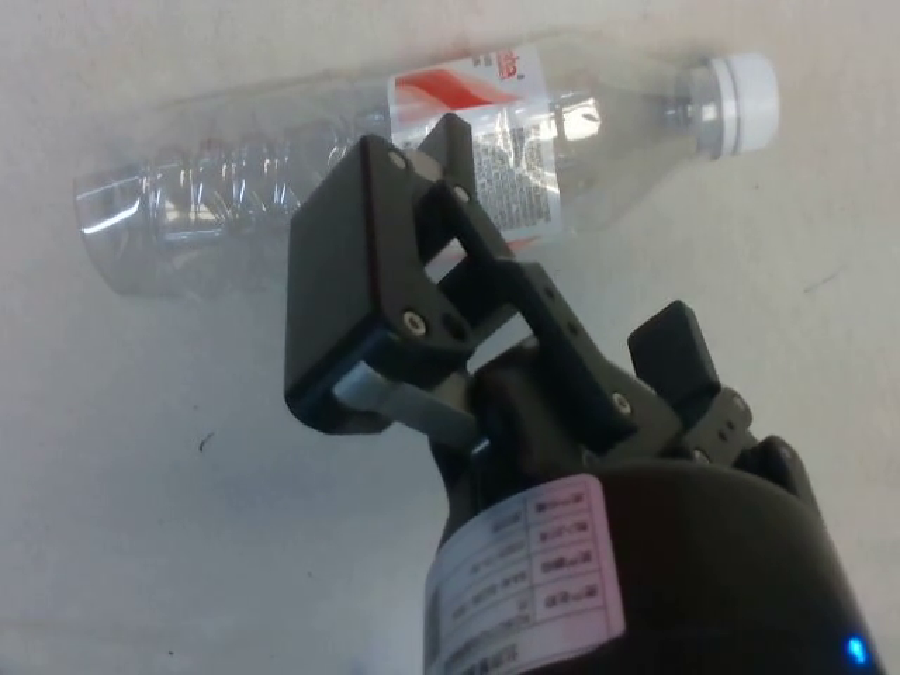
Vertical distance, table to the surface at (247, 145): 0.05 m
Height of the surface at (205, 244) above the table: 0.05 m
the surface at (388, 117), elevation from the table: 0.05 m
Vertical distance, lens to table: 0.29 m
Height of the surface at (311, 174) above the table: 0.05 m
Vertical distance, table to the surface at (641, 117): 0.04 m
